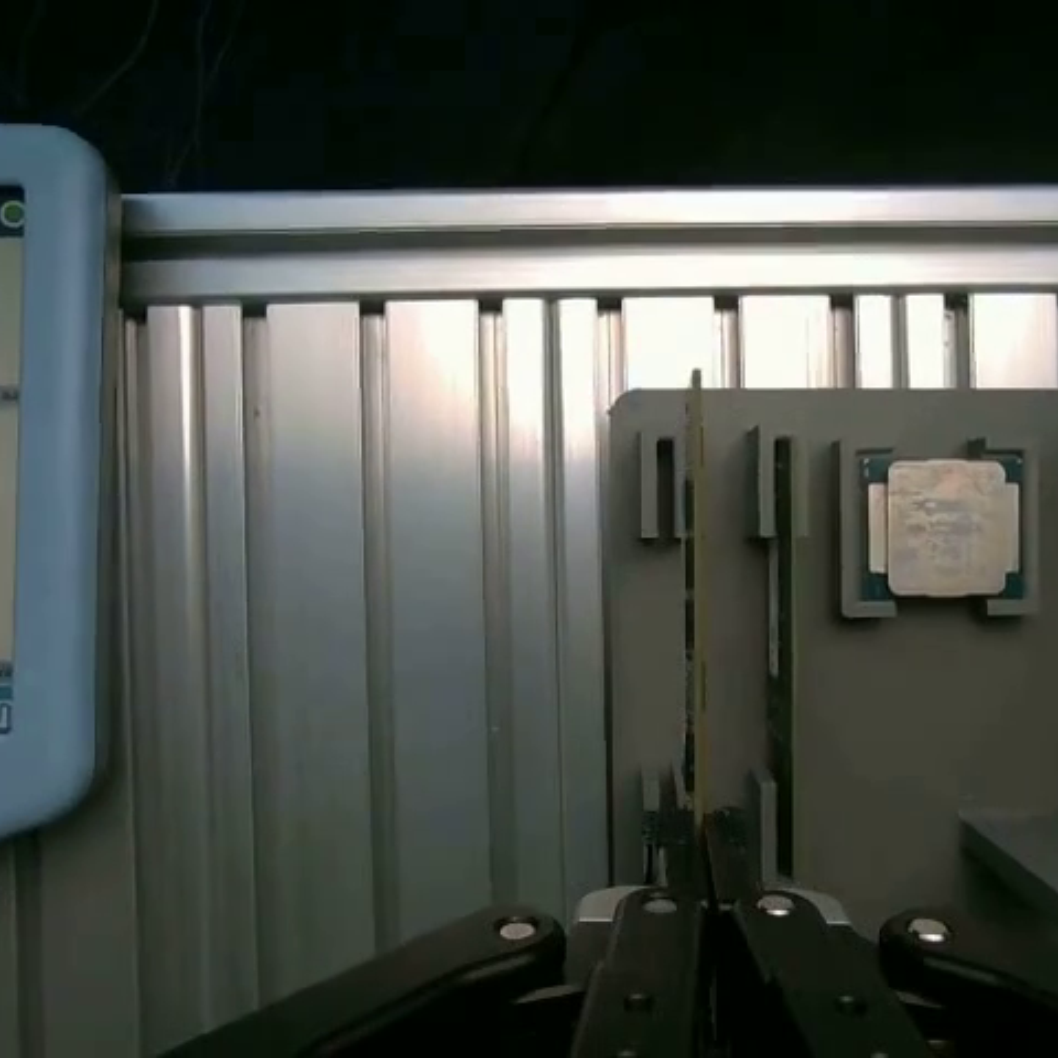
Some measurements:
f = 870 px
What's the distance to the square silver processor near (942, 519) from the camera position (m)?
approx. 0.275 m
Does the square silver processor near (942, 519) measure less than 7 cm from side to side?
yes
